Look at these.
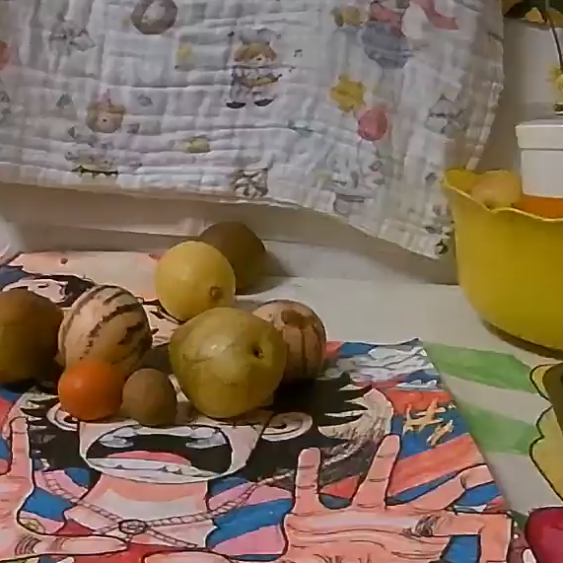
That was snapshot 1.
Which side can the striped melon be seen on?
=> Left.
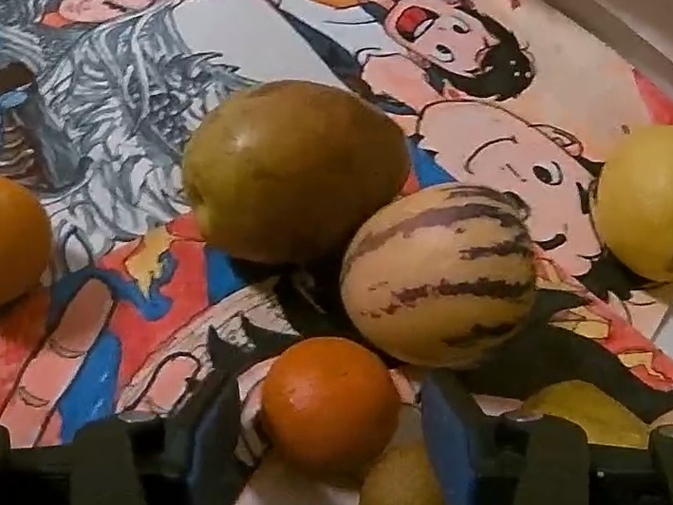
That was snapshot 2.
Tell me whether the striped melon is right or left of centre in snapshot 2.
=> Right.
